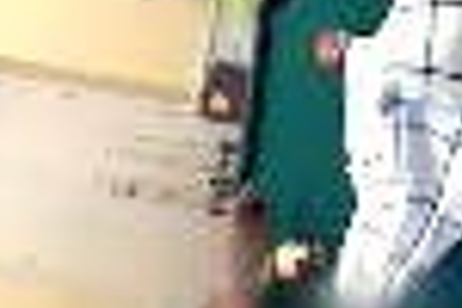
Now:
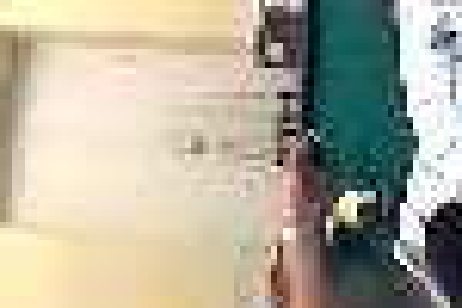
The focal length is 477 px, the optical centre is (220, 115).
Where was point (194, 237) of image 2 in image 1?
[121, 282]
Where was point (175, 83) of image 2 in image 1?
[115, 126]
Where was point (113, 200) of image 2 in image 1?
[43, 238]
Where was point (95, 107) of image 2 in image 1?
[33, 142]
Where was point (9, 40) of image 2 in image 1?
out of view
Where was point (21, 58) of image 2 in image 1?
out of view
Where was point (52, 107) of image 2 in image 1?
out of view
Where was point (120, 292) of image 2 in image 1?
out of view
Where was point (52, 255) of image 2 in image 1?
out of view
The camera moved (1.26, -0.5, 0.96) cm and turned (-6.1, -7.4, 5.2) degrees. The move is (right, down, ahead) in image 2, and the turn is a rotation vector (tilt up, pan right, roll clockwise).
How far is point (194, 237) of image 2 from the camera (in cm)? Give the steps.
Same point in image 1: (121, 282)
Lens distortion: too large to triangulate
Depth ≈ 311.8 cm
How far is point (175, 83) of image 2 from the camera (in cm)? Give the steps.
Same point in image 1: (115, 126)
Lens distortion: small
Without the rotation = (115, 126) rotated by (6.1, 7.4, -5.2) degrees = (177, 82)
Disparity in x = 177 - 175 = 2 px, too small to triangulate
Depth ≈ 340.0 cm
